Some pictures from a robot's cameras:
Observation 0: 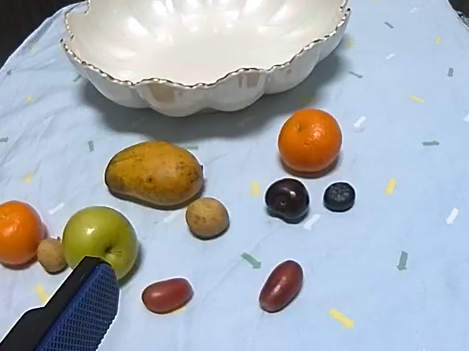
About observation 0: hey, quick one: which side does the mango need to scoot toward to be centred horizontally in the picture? right
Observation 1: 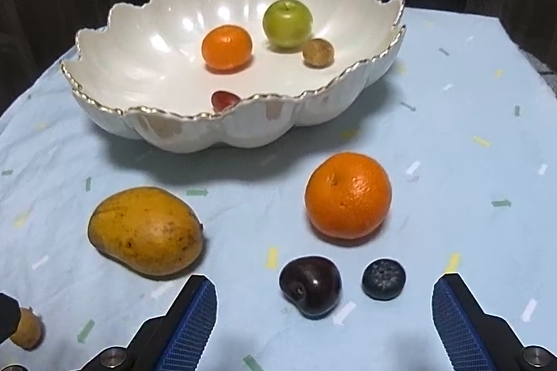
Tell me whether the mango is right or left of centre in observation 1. left
